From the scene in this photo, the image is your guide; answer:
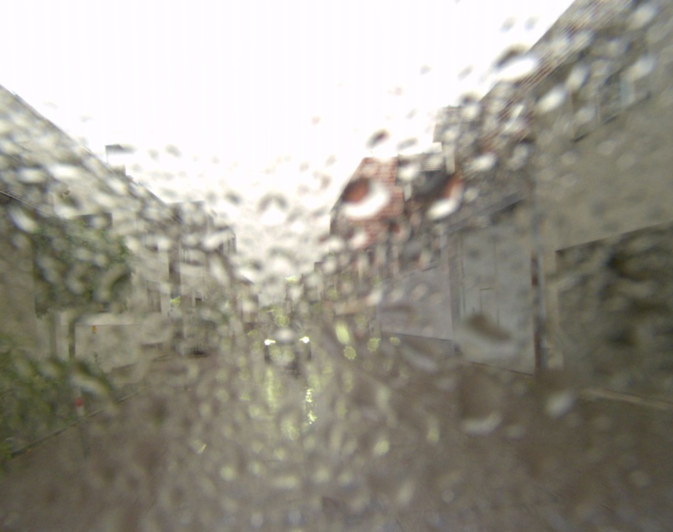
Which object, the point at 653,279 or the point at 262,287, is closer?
the point at 653,279

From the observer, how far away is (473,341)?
13.3m

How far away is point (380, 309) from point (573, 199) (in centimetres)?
1411

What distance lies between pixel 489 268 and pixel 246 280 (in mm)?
46698

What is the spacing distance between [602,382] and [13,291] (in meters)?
10.1

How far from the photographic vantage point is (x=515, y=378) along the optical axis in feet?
36.1

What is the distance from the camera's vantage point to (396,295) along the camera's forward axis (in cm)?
1950

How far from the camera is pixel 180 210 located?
3441 centimetres

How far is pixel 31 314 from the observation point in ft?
27.6

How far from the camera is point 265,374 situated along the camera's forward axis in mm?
14327

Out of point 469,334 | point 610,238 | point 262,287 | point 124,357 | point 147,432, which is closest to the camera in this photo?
point 147,432

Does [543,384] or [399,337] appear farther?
[399,337]

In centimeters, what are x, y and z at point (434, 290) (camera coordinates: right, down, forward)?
(287, 78, 1527)

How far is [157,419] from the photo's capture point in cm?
794

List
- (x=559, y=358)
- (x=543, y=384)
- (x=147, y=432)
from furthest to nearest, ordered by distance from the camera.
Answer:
(x=543, y=384) > (x=559, y=358) > (x=147, y=432)

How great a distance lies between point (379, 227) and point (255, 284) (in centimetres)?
3398

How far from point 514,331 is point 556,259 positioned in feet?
8.85

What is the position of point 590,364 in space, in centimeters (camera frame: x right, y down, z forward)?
(426, 171, 873)

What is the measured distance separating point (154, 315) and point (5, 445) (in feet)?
51.2

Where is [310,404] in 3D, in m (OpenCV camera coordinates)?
(-0.53, 2.67, 9.31)

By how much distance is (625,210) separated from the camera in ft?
23.7

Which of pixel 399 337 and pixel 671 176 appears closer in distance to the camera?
pixel 671 176

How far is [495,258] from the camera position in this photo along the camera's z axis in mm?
11931
